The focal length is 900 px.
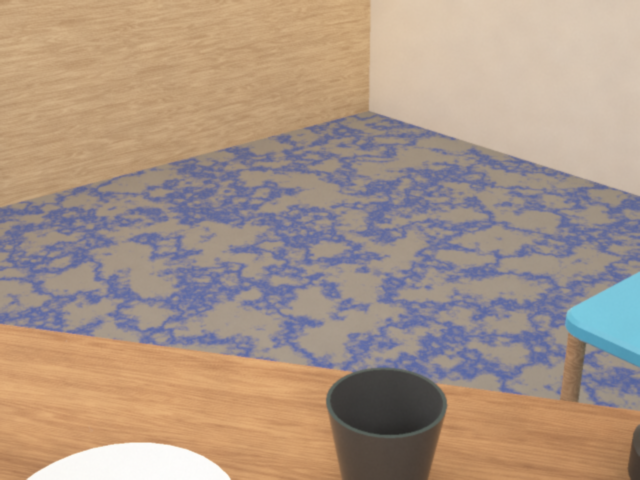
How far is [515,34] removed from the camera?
321.9cm

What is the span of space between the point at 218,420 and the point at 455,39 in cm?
290.9

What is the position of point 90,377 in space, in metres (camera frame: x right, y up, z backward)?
(-0.206, -0.123, -0.807)

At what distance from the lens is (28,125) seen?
9.648 ft

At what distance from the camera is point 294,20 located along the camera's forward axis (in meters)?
3.51

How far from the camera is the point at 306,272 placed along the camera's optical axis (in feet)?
8.25

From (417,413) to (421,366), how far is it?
55.94 inches

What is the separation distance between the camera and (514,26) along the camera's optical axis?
126.47 inches

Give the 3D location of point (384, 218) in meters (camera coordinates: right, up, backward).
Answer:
(0.205, 0.068, -2.856)

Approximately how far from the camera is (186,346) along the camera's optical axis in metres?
2.16

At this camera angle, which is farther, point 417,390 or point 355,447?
point 417,390

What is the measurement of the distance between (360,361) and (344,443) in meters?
1.48

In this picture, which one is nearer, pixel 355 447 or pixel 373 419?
pixel 355 447

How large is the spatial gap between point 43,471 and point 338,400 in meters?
0.21

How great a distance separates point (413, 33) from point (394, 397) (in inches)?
121.66

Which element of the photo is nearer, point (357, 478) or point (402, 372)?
point (357, 478)

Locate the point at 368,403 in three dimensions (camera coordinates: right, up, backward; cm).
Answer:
(3.7, -12.3, -67.8)

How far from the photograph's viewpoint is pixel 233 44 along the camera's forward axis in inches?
132.38

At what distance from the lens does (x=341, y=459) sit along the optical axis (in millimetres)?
636

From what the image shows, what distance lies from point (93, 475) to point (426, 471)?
0.24 metres

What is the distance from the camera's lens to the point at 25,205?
2.98 metres
